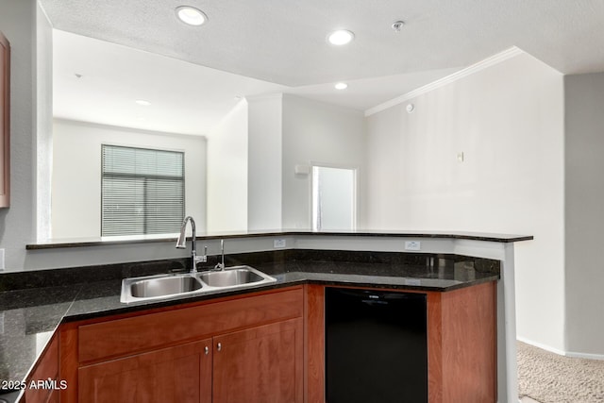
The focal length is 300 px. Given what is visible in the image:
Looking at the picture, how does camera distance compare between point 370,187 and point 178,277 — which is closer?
point 178,277

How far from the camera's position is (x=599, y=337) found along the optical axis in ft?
8.48

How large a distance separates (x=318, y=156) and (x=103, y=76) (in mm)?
2933

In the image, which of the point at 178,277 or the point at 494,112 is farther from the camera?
the point at 494,112

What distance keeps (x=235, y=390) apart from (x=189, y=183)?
5529mm

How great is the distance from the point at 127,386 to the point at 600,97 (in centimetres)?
392

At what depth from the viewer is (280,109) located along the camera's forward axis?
14.2ft

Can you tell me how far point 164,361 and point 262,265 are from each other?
93 centimetres

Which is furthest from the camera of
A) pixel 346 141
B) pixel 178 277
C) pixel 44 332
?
pixel 346 141

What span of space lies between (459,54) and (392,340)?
203 centimetres

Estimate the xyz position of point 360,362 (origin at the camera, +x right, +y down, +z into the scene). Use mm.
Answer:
(327, 909, 1716)

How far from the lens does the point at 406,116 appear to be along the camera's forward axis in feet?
14.3

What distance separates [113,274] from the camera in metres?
1.80

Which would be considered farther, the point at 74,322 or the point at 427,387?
the point at 427,387

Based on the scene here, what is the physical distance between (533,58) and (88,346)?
3973mm

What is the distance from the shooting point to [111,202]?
5.83 metres

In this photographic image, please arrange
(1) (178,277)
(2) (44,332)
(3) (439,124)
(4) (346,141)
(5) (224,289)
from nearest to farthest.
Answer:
(2) (44,332), (5) (224,289), (1) (178,277), (3) (439,124), (4) (346,141)

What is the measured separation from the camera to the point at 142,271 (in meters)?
1.88

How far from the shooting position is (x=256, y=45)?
2.10 m

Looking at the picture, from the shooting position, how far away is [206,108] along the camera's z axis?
483 cm

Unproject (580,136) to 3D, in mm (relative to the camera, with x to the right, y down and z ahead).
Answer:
(2402, -561, 2623)

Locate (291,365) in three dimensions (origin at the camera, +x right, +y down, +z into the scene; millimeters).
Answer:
(-61, 920, 1707)

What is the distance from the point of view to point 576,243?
2629 millimetres
